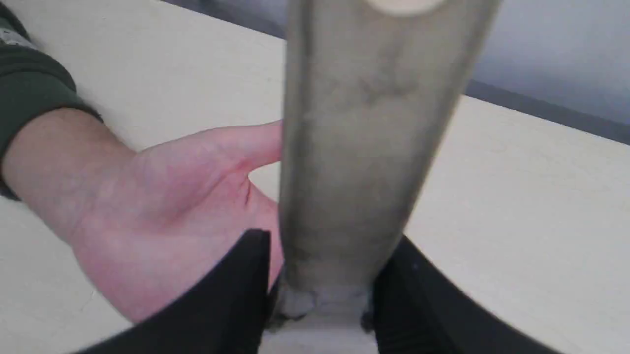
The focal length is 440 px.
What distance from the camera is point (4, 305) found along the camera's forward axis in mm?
310

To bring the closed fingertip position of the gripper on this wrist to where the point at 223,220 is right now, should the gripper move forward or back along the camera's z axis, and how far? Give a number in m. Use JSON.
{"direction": "forward", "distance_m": 0.076}

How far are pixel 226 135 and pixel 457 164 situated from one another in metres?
0.225

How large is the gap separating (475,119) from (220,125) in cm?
21.6

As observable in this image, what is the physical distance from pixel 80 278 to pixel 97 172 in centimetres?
14.9

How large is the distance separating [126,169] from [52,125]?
0.228 feet

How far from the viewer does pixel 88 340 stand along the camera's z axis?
30.0 centimetres

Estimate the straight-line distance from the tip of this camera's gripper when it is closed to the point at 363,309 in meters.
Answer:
0.016

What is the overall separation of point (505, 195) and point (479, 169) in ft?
0.091

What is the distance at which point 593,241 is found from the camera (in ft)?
1.081

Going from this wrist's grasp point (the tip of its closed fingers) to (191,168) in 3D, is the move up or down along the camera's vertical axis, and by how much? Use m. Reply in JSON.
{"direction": "up", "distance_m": 0.025}

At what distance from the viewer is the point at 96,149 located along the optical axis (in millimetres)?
224

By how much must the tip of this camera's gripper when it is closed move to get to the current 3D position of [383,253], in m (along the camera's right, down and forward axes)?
(0.014, -0.006, -0.016)

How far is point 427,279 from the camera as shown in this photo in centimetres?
8.9

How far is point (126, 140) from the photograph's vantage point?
36.6 cm

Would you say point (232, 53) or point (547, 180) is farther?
point (232, 53)

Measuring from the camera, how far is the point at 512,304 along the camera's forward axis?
1.018ft

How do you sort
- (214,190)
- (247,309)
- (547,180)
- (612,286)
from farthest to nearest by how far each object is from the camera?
(547,180)
(612,286)
(214,190)
(247,309)

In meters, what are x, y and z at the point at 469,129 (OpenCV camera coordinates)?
(0.130, -0.031, 0.371)

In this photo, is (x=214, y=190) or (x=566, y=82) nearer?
(x=214, y=190)

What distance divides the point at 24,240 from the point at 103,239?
0.599 feet

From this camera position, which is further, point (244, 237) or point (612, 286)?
point (612, 286)

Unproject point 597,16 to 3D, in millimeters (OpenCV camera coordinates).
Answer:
(200, -106, 312)

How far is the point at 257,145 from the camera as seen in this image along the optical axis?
0.197 metres

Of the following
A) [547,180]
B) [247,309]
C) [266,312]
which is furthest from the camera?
[547,180]

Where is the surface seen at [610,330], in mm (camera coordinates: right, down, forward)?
(202, 113, 302)

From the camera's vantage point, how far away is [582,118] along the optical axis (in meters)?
0.402
